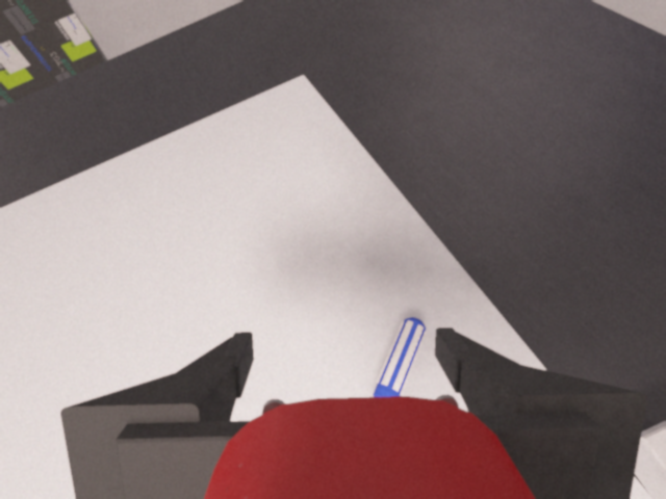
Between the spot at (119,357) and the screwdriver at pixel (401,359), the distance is 0.204 meters.
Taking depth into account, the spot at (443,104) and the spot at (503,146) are 0.074 meters apart.
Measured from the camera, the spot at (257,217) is 0.355 meters away.
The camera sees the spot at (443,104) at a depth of 0.398 meters.
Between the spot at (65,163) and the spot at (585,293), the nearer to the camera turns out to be the spot at (585,293).
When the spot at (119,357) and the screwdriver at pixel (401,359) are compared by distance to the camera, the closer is the screwdriver at pixel (401,359).
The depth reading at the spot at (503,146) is 0.361 meters.
